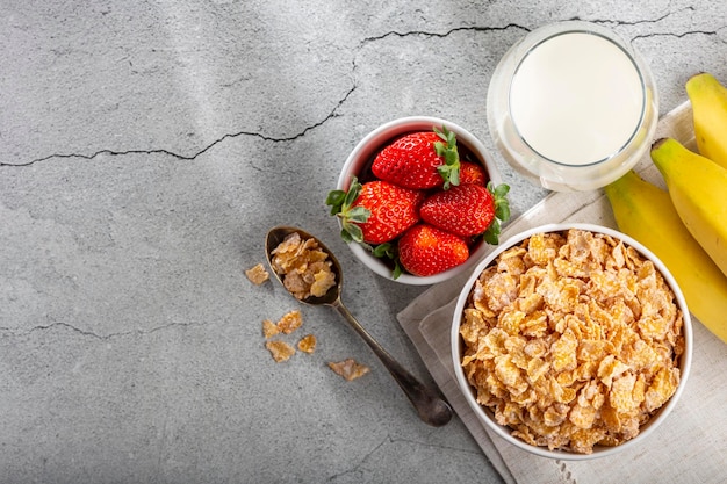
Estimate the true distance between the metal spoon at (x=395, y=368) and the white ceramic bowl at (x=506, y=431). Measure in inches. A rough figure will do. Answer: Estimated: 3 inches.
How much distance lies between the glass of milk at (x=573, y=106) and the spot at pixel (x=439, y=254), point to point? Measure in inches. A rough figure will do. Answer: Roughly 4 inches in a straight line.
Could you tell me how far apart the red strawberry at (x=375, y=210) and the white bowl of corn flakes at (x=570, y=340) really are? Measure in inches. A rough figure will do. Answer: I'd say 5 inches.
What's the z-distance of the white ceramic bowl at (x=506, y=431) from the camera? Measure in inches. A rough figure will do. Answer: Depth: 25 inches.
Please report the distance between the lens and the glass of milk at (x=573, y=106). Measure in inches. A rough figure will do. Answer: Roughly 25 inches from the viewpoint.
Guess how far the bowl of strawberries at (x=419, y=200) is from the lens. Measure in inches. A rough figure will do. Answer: Its depth is about 25 inches.
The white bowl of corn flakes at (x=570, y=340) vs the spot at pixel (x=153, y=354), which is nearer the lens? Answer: That would be the white bowl of corn flakes at (x=570, y=340).
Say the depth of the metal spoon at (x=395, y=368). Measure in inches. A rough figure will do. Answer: Somewhere near 27 inches.
